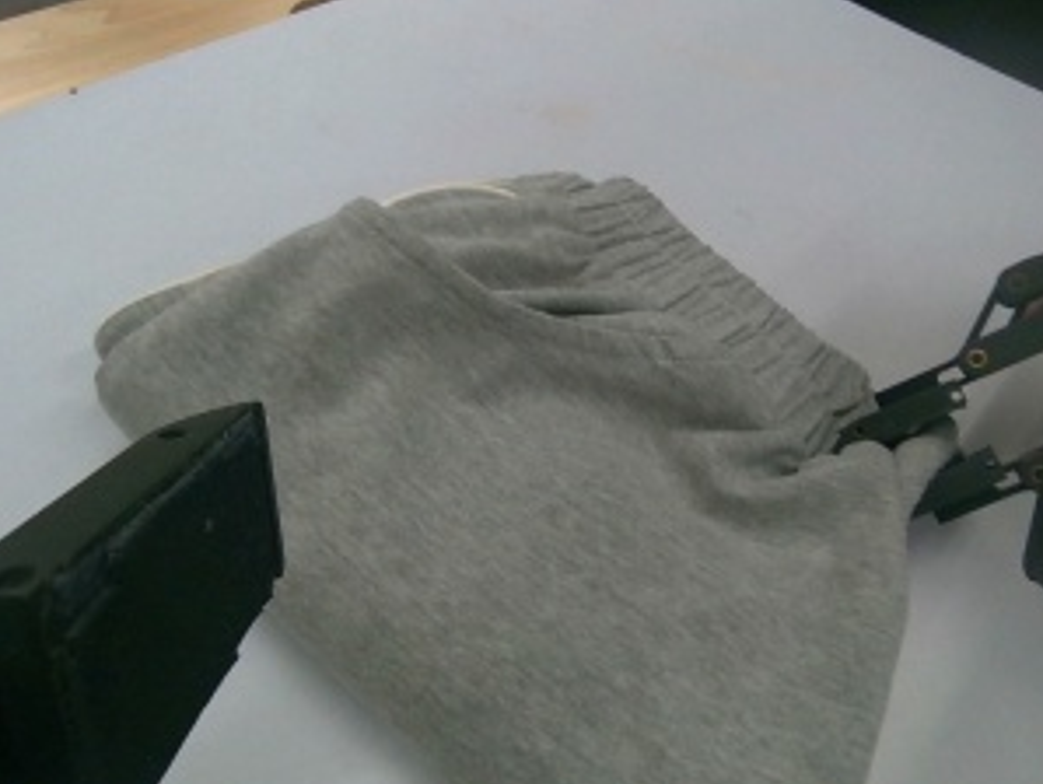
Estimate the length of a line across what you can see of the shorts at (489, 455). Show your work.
Real span ≈ 20.8 cm
Edge pixels: (237, 263), (872, 747)
Span in the image = √((872 − 237)² + (747 − 263)²) = 798 px
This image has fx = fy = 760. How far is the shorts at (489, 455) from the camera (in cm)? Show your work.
Distance from the camera = focal length × real span ÷ span in the image = 760 × 20.8 ÷ 798 = 19.8 cm
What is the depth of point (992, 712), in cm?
21.2
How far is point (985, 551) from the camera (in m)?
0.244
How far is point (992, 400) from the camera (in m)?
0.285
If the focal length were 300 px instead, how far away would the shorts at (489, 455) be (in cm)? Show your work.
Distance from the camera = focal length × real span ÷ span in the image = 300 × 20.8 ÷ 798 = 7.8 cm
